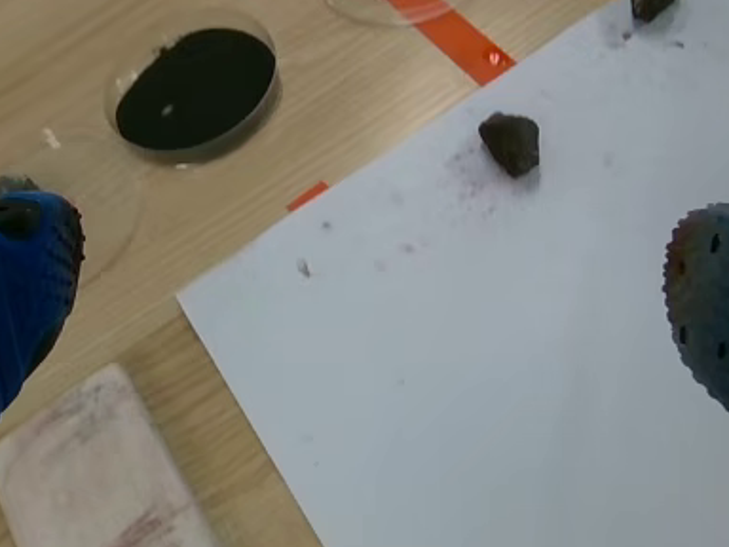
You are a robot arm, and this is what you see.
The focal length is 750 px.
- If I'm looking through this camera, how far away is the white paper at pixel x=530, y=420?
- Approximately 10.6 inches.
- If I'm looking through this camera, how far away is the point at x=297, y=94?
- Approximately 13.8 inches.
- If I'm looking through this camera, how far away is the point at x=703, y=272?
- Approximately 4.2 inches.
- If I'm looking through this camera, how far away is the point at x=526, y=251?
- Approximately 11.7 inches.
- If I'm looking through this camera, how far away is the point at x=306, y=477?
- Approximately 10.7 inches.
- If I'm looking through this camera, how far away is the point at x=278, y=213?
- Approximately 12.7 inches.
